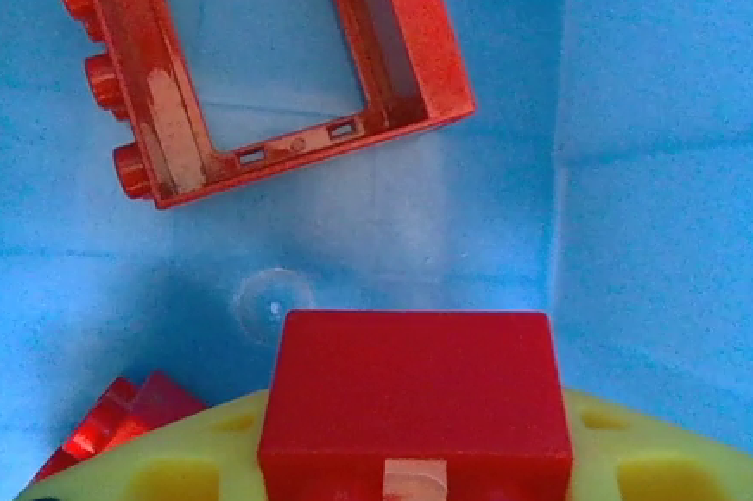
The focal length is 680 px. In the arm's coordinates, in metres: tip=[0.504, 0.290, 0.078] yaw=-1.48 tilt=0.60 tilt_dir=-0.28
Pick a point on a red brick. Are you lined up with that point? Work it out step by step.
Red brick: at (415, 394)
Spot straight below the gripper: (418, 425)
Error right in the image: about -0.006 m
Error up in the image: about 0.010 m
Image right, in the arm's axes = (cos(yaw), sin(yaw)) = (cos(-1.48), sin(-1.48)) = (0.091, -0.996)
Image up, in the arm's axes = (-sin(yaw), cos(yaw)) = (0.996, 0.091)
Move = error right * image right + error up * image up = -0.006 * (0.091, -0.996) + 0.010 * (0.996, 0.091) = (0.009, 0.007) m
Goal = tip + move = (0.504, 0.290) + (0.009, 0.007) = (0.513, 0.297) m
Length of the move = sqrt(0.009^2 + 0.007^2) = 0.011 m
Lined up (within 0.02 m)? 0.011 < 0.02, so yes
